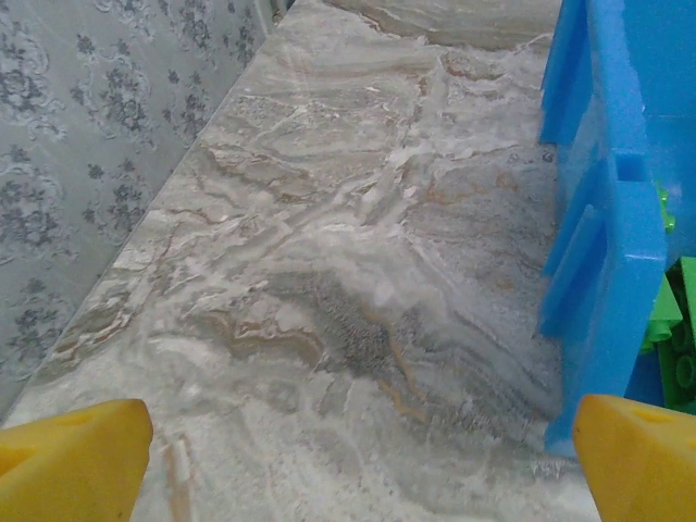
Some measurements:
Looking at the surface at (508, 286) and the tray wall at pixel (609, 218), what sits nearer the lens is the tray wall at pixel (609, 218).
The surface at (134, 216) is at a depth of 36.0 cm.
The surface at (439, 295) is at a depth of 23.4 cm.
Comparing the surface at (650, 443) and the surface at (539, 143), the smaller distance from the camera belongs to the surface at (650, 443).
